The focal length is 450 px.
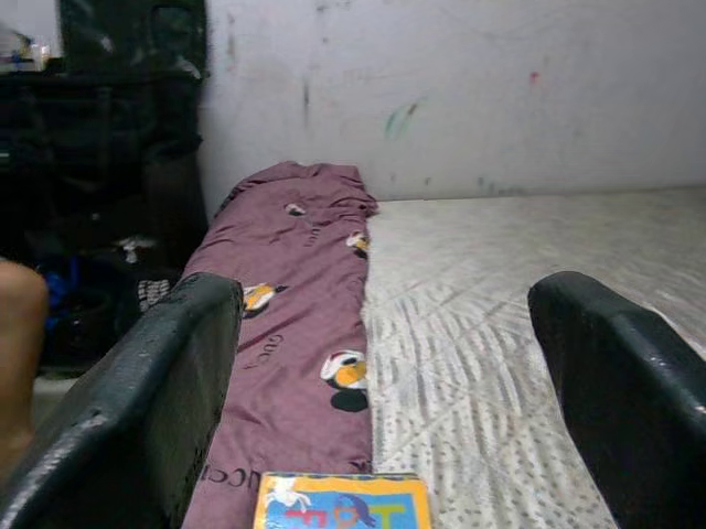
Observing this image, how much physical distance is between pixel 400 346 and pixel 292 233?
0.524 metres

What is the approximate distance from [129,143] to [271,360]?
699 millimetres

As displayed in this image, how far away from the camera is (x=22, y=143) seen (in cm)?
107.2

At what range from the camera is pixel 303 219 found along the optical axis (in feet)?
4.023

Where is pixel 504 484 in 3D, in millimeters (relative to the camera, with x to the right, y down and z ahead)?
(171, 253, 505)

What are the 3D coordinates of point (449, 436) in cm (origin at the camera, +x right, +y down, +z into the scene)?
(12.3, 22.6, 57.2)

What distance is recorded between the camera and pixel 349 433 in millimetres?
565

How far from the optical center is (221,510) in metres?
0.439

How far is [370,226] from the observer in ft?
4.214

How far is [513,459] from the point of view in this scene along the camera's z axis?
0.535 meters

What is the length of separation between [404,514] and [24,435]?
0.919 meters

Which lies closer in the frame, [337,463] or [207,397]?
[207,397]

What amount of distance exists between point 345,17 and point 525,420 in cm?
119.4

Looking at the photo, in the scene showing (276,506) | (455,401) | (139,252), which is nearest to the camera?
(276,506)

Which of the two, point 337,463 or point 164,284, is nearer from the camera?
point 337,463

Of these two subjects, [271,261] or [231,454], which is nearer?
[231,454]

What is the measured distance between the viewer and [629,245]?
42.76 inches

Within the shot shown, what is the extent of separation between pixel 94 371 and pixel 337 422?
1.817 feet

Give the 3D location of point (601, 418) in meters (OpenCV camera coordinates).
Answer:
(0.042, 0.027, 0.076)

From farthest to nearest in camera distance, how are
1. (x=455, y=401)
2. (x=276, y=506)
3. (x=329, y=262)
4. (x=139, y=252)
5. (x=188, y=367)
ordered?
(x=139, y=252), (x=329, y=262), (x=455, y=401), (x=276, y=506), (x=188, y=367)

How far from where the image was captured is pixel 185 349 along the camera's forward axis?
6.8 centimetres

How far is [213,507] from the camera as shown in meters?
0.439

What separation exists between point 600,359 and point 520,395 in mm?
616
